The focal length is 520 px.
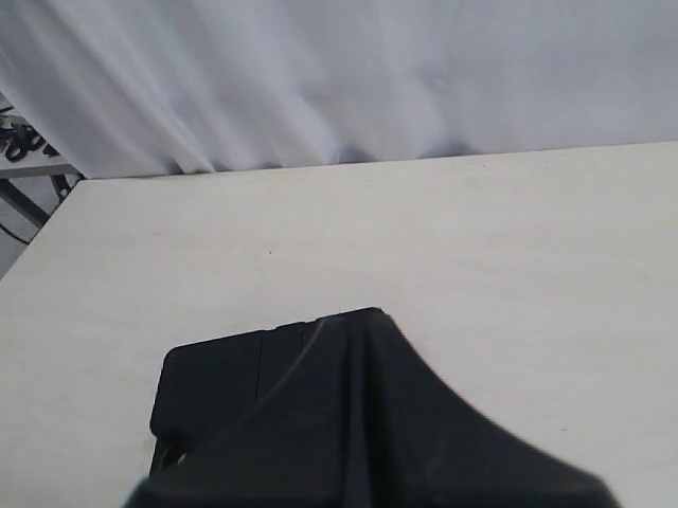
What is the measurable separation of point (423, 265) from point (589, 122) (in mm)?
230

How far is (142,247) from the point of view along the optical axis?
70.8cm

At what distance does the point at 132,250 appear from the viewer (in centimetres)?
70.9

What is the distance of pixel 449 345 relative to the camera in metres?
0.47

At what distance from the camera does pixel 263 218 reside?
26.24 inches

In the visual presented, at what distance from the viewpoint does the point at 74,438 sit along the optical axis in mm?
533

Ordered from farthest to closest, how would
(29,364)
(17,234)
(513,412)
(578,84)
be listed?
(17,234), (29,364), (578,84), (513,412)

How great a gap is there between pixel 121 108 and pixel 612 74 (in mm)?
578

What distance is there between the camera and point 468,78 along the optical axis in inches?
21.42

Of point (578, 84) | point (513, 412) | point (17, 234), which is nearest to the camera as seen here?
point (513, 412)

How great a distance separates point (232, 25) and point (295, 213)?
226mm

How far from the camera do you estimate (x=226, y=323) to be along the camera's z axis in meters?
0.57

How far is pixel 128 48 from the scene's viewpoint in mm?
610

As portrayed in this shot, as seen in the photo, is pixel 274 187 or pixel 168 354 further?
pixel 274 187

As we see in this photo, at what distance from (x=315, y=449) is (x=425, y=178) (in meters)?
0.57

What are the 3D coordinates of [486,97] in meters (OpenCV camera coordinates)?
(0.158, -0.142, 0.558)

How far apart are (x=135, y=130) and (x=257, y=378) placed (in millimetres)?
449

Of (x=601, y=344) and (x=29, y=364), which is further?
(x=29, y=364)

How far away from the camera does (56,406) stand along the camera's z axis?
0.57 metres

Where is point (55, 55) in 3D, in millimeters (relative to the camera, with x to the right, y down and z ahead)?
(-339, -212, 634)

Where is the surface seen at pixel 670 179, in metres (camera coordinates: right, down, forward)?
(0.320, -0.050, 0.508)

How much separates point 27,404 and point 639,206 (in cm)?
67.0

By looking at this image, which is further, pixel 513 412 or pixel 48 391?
pixel 48 391
